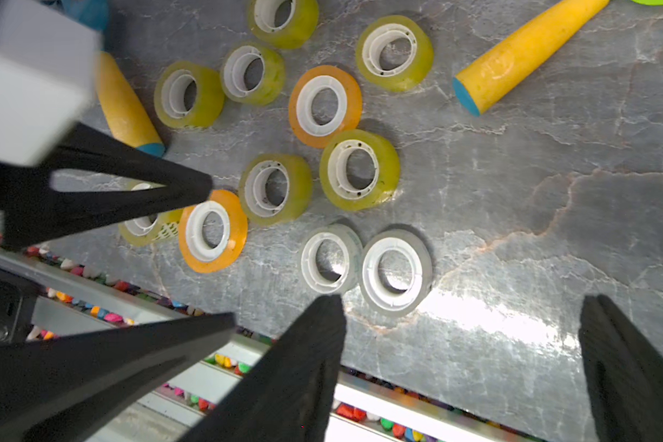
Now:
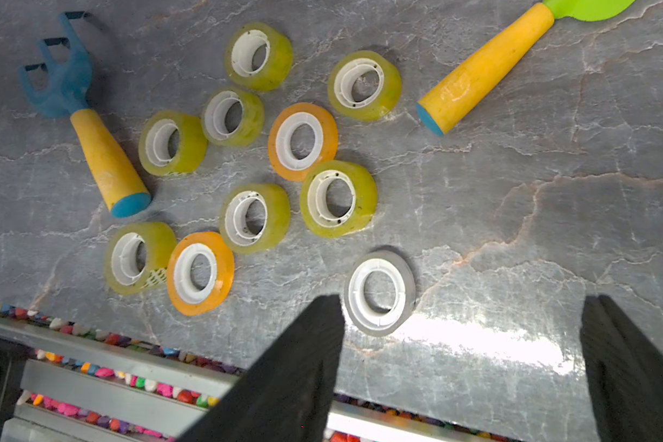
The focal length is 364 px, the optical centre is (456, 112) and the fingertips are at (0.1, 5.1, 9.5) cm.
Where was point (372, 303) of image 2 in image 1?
[387, 282]
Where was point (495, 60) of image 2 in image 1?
[542, 39]
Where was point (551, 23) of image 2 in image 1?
[605, 3]
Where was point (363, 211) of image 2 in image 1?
[385, 186]
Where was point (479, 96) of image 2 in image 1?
[521, 77]
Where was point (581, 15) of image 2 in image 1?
out of view
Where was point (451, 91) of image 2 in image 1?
[493, 68]
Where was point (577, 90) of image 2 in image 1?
[627, 79]
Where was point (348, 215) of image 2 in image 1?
[369, 188]
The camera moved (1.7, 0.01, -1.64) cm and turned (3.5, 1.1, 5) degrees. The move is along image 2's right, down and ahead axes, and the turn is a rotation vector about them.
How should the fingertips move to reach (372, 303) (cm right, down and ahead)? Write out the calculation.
Match in image 1: (387, 282)
Lens distortion: small
Without the rotation = (387, 282) rotated by (-3.5, -1.1, -5) degrees = (394, 317)
Parallax in x = 394 - 372 = 22 px
Pixels from centre = 394 - 456 = -62 px
Depth = (focal length * move right - pixels from centre * move ahead) / parallax = (364 * 1.7 - (-62) * (-1.64)) / 22 = (618.8 - 101.68) / 22 = 517.12 / 22 = 23.5 cm
Right of the camera ~ -5.5 cm
Down from the camera ~ 11.5 cm
Offset = (right, down, depth) - fingertips = (-5.5, 11.5, 23.5) - (0.1, 5.1, 9.5) = (-5.6, 6.4, 14.0) cm
Between the fingers? no
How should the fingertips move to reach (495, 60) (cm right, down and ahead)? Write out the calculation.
Match in image 1: (542, 39)
Lens distortion: small
Without the rotation = (542, 39) rotated by (-3.5, -1.1, -5) degrees = (528, 55)
Parallax in x = 528 - 495 = 33 px
Pixels from centre = 528 - 456 = 72 px
Depth = (focal length * move right - pixels from centre * move ahead) / parallax = (364 * 1.7 - 72 * (-1.64)) / 33 = (618.8 - (-118.08)) / 33 = 736.88 / 33 = 22.3 cm
Right of the camera ~ 2.4 cm
Down from the camera ~ -3.0 cm
Offset = (right, down, depth) - fingertips = (2.4, -3.0, 22.3) - (0.1, 5.1, 9.5) = (2.3, -8.1, 12.8) cm
Between the fingers? no
